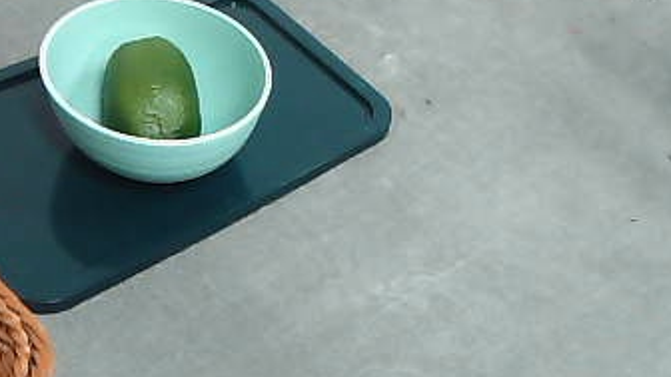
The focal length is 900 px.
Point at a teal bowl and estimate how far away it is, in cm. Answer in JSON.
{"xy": [228, 60], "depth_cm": 51.9}
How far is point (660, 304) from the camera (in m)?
0.519
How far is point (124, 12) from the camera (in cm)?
51.4
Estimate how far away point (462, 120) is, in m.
0.589
